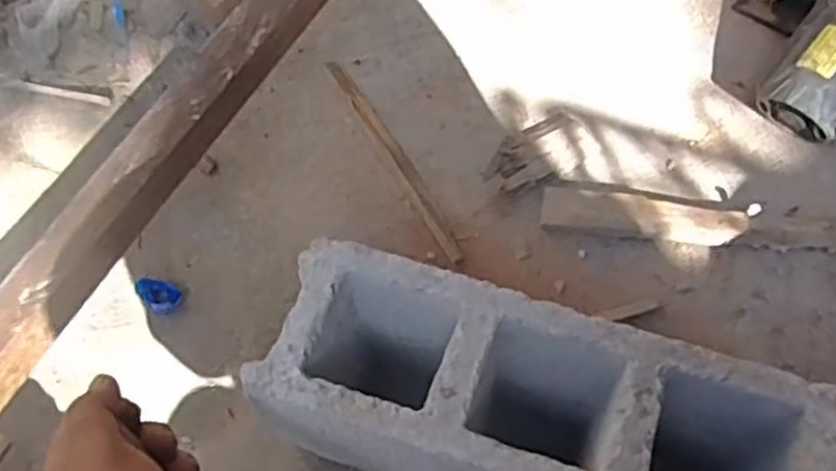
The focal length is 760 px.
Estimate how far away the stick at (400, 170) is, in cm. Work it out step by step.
Opposite edges: (333, 61), (462, 261)
Physical span: about 24.9 cm
Apparent span = sqrt((462 - 333)^2 + (261 - 61)^2) = 238 px
Depth = focal length * physical span / apparent span = 760 * 24.9 / 238 = 79.5 cm
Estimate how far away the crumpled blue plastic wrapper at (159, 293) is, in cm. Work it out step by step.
Opposite edges: (137, 294), (183, 295)
Physical span: about 4.4 cm
Apparent span = sqrt((183 - 137)^2 + (295 - 294)^2) = 46 px
Depth = focal length * physical span / apparent span = 760 * 4.4 / 46 = 72.7 cm
